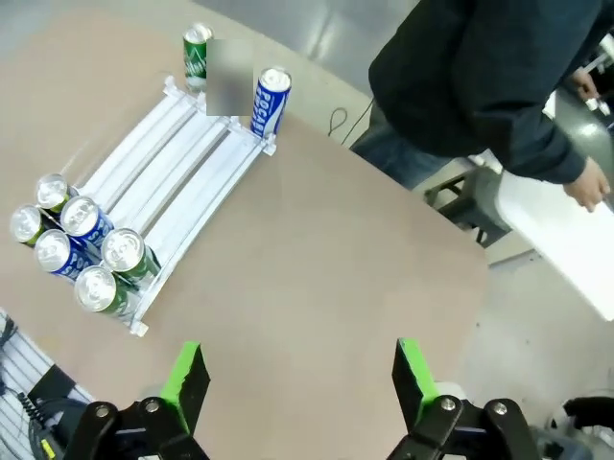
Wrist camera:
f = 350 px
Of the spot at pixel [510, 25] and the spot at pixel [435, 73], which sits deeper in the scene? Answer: The spot at pixel [435, 73].
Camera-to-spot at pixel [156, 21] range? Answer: 1.683 m.
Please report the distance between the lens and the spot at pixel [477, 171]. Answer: 1.378 m.
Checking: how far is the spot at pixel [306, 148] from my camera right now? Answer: 0.608 m.
